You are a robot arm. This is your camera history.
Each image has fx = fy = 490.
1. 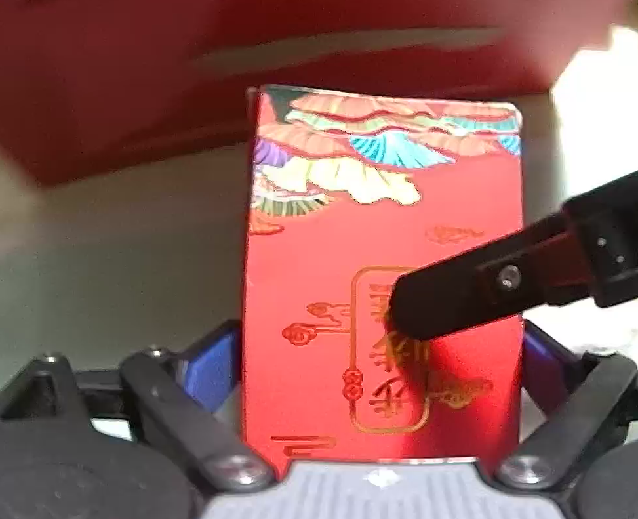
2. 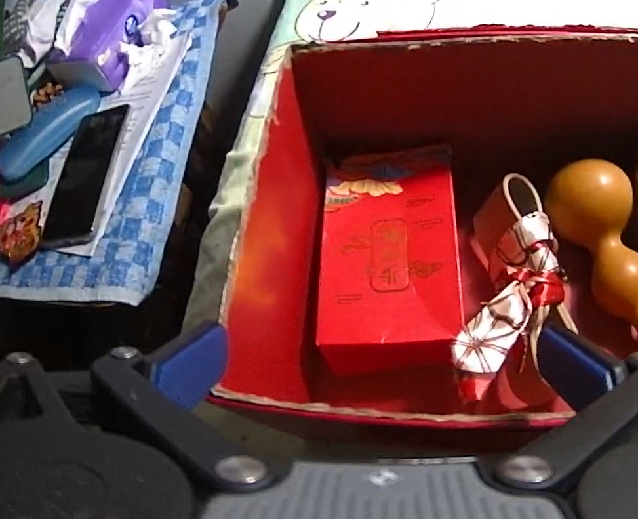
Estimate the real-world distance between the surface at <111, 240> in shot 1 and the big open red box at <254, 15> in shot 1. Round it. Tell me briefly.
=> About 12 cm, straight-line.
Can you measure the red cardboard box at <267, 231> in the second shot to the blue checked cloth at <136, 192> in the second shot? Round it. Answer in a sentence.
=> It's about 26 cm.
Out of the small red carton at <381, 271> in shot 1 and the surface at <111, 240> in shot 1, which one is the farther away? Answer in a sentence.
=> The surface at <111, 240> in shot 1 sits farther back.
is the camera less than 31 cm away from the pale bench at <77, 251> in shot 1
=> yep
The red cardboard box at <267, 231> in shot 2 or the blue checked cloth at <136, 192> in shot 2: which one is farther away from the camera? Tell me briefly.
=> Looks like the blue checked cloth.
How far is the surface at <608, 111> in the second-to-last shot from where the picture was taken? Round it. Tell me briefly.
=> Estimated at 23 cm.
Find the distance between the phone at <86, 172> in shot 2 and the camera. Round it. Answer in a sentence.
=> It's about 45 cm away.
